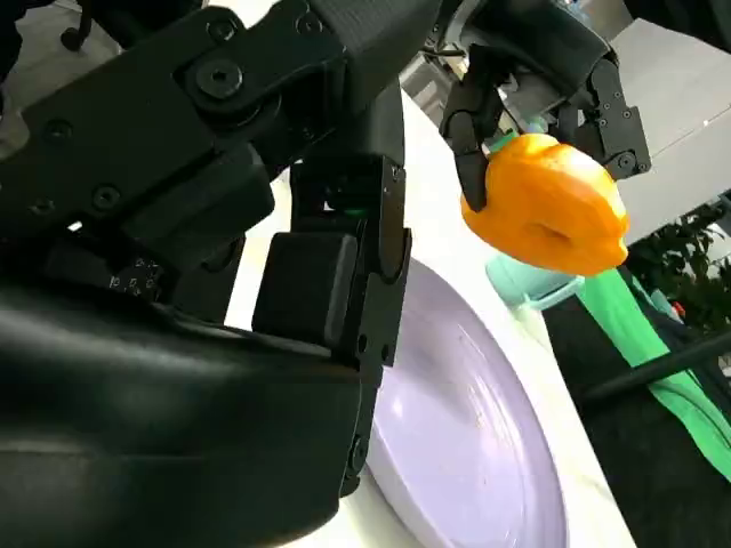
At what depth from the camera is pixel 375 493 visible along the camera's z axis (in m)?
0.20

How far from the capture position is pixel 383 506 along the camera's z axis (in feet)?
0.63

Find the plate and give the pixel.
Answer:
[458, 422]

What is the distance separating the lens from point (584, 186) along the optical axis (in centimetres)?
17.0

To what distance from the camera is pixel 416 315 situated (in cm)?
29.3

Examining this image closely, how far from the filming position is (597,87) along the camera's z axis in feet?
0.68

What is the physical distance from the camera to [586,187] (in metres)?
0.17
